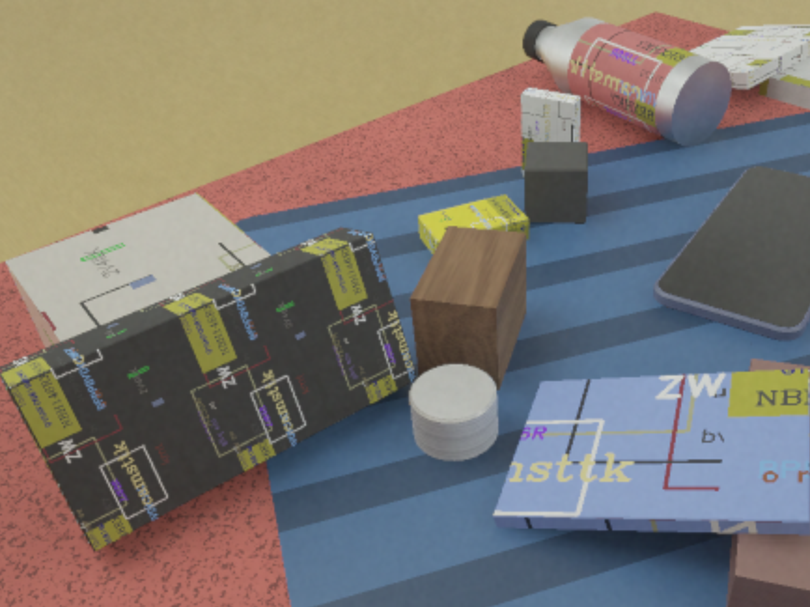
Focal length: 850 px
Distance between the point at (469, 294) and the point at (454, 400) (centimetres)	5 centimetres
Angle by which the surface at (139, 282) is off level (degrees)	0°
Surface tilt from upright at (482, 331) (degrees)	0°
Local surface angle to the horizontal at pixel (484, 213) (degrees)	0°
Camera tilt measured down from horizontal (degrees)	35°
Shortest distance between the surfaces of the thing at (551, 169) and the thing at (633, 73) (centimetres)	7 centimetres
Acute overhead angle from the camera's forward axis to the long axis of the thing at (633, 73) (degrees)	28°
